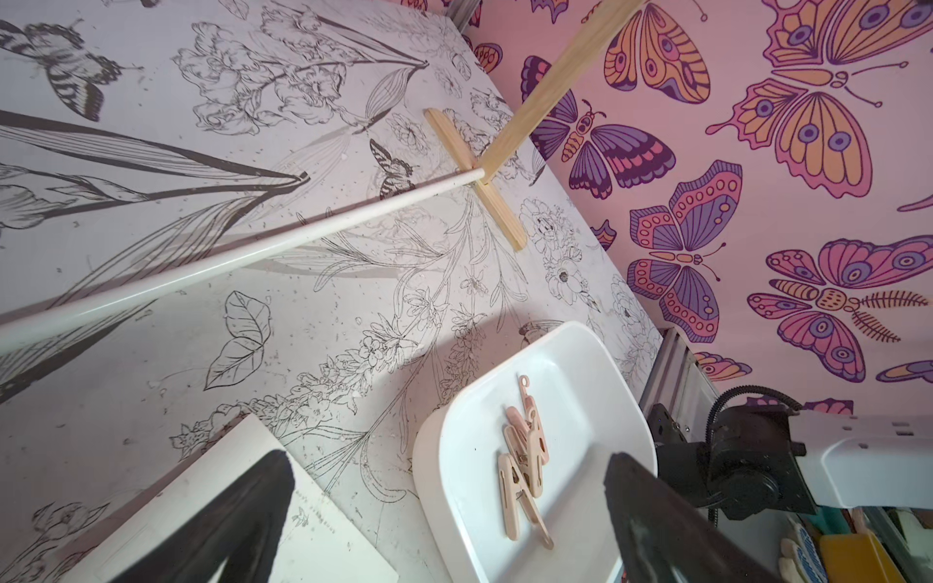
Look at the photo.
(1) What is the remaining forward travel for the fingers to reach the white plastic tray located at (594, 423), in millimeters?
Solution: 205 millimeters
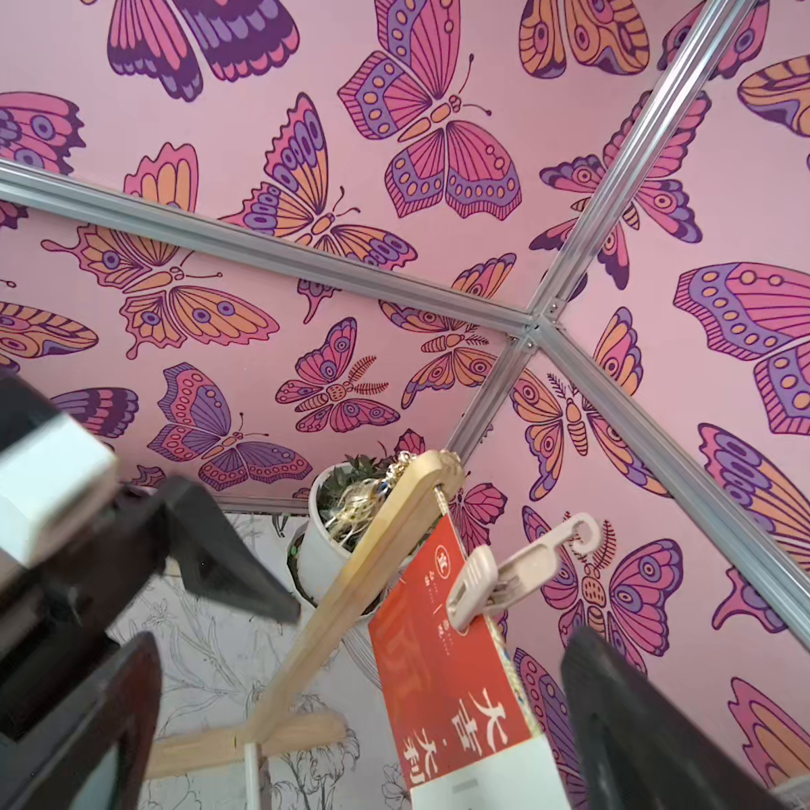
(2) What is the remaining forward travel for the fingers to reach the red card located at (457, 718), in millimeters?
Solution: 57 millimeters
